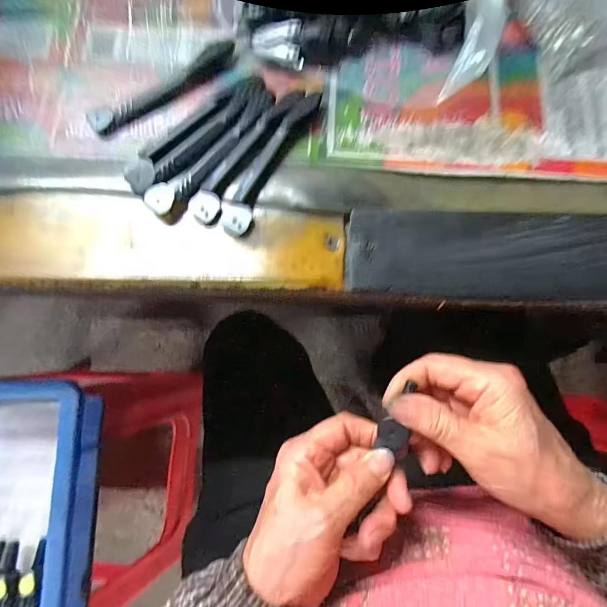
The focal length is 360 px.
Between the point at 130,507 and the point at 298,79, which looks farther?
the point at 130,507

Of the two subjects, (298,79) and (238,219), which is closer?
(238,219)

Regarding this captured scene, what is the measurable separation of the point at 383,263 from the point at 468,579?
0.19 metres

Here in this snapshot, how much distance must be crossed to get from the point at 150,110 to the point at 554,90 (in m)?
0.26

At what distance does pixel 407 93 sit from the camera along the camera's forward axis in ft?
0.77

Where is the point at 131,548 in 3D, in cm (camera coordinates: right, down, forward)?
(-36.8, 52.4, 76.8)

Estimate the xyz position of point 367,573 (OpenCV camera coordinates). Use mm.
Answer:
(42, 179, 237)

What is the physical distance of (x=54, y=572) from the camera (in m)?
0.26

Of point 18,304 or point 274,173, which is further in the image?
point 18,304

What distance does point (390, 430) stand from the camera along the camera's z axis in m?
0.23

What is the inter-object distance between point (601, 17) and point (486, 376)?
0.807ft

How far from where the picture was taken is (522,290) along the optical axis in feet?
0.66

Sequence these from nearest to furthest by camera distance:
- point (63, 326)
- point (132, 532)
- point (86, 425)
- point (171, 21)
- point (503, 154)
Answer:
point (503, 154)
point (171, 21)
point (86, 425)
point (132, 532)
point (63, 326)

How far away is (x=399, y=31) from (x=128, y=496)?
0.91m

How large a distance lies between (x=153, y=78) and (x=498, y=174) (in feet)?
0.76

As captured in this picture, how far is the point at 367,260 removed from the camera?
0.20 metres

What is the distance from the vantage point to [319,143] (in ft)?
0.74

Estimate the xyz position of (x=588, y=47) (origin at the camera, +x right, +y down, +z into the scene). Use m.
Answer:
(0.185, -0.166, 0.233)

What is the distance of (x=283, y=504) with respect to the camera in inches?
8.33

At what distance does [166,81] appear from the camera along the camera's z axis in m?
0.24

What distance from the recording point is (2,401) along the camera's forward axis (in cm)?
34.1

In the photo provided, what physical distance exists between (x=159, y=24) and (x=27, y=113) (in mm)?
108

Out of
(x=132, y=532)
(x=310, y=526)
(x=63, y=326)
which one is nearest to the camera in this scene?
(x=310, y=526)
